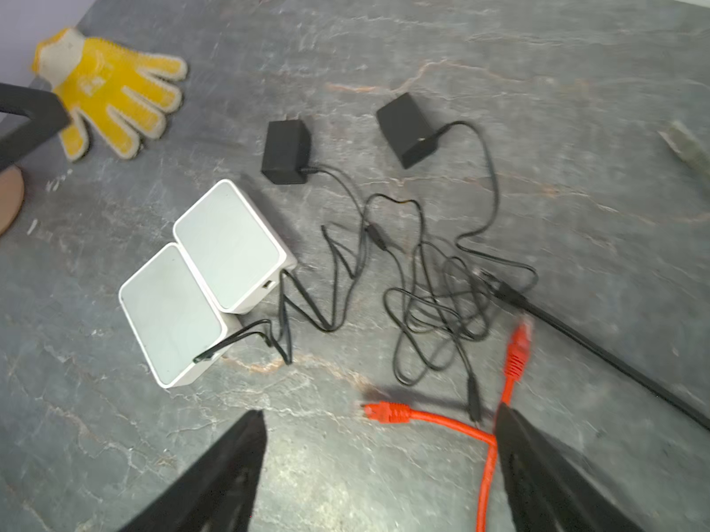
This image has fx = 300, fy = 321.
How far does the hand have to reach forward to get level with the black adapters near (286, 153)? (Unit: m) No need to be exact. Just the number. 0.22
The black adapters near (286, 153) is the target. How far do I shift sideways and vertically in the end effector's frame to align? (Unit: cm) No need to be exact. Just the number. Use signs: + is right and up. [-8, 4]
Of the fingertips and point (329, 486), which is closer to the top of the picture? the fingertips
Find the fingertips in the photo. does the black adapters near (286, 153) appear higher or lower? higher
